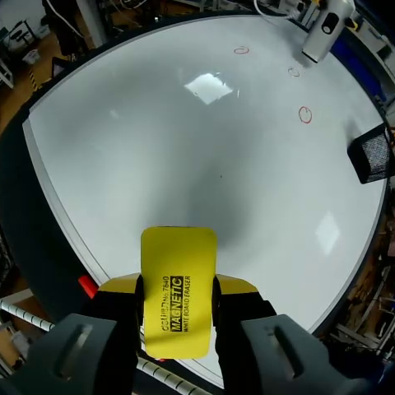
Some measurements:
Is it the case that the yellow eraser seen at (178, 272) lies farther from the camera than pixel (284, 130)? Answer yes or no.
no

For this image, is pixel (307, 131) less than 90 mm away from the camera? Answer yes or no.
no

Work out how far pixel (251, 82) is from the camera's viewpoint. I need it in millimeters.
Depth: 211 mm.

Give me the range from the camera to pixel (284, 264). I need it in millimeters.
It's roughly 174 mm from the lens.

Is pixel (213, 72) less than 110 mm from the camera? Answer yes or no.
no

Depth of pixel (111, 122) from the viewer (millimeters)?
About 178 mm.

